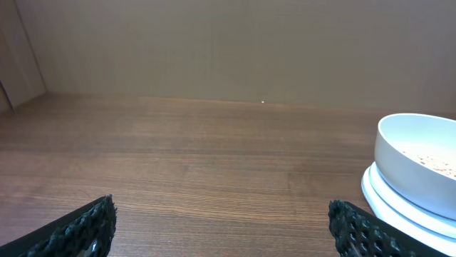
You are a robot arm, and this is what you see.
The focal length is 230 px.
jaw tip to the bowl at (415,135) distance: 39 cm.
